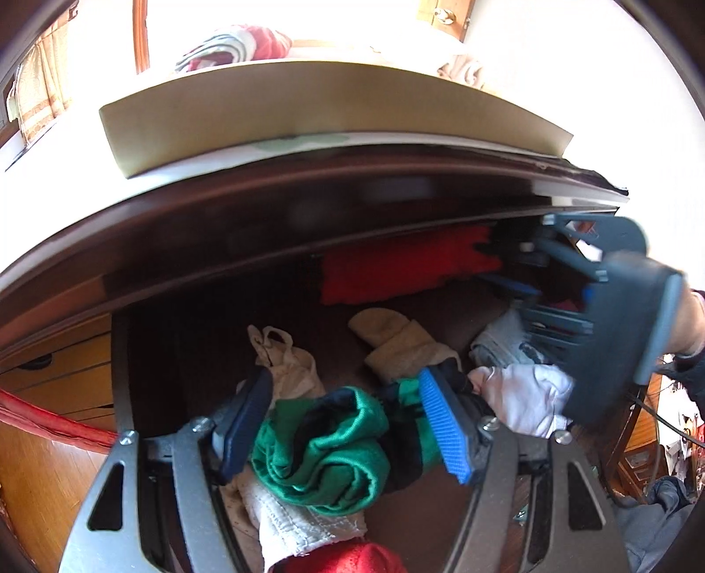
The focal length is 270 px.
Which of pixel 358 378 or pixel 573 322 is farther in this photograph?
pixel 358 378

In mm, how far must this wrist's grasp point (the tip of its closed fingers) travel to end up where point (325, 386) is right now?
68

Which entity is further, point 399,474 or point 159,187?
point 399,474

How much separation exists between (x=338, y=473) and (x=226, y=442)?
0.158ft

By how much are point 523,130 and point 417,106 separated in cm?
8.8

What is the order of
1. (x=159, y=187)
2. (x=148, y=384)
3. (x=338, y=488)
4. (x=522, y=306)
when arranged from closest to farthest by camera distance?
1. (x=159, y=187)
2. (x=338, y=488)
3. (x=148, y=384)
4. (x=522, y=306)

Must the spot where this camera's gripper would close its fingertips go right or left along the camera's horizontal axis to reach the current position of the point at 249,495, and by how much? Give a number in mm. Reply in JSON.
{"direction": "left", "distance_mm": 49}

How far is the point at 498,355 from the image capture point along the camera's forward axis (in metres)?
0.191

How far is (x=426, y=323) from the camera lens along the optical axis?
231 mm

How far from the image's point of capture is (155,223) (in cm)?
6.7

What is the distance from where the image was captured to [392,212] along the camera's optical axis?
0.116 m

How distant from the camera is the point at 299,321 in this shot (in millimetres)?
215

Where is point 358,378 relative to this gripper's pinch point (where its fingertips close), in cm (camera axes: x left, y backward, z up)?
(-1.1, -6.7, -2.4)

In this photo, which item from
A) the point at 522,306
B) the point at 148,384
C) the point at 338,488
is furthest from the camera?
the point at 522,306

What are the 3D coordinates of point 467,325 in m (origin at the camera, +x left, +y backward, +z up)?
(-0.115, -0.234, -0.023)

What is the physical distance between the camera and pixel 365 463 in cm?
9.0

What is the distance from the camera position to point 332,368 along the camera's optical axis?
7.83 inches

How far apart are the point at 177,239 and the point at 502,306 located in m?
0.285

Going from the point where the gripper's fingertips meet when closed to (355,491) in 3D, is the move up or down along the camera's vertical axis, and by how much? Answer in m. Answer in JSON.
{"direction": "down", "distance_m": 0.043}

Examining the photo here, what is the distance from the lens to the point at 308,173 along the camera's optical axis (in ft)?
0.263

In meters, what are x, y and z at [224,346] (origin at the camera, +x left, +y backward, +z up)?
(0.093, -0.192, -0.035)

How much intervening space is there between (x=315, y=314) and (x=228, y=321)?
0.236ft

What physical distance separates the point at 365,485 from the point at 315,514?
42 millimetres

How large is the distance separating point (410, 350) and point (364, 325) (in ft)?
0.140

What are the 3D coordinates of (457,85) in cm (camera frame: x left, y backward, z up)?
(-5.0, -8.3, 9.6)

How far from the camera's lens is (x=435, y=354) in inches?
7.41
